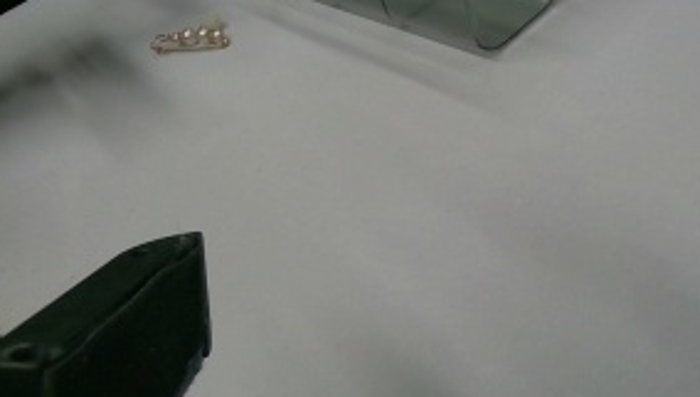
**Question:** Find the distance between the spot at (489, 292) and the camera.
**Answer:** 16.0 cm

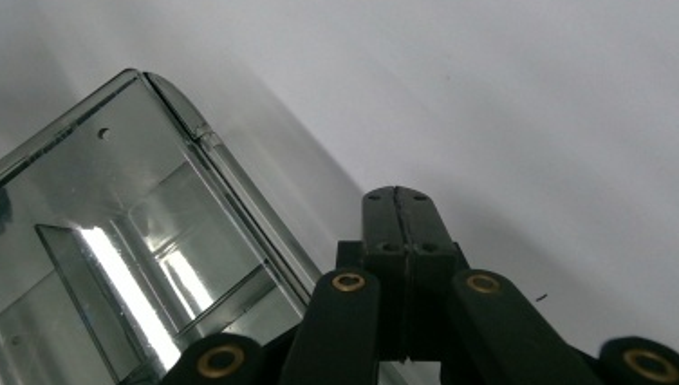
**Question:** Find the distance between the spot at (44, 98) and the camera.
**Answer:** 18.0 cm

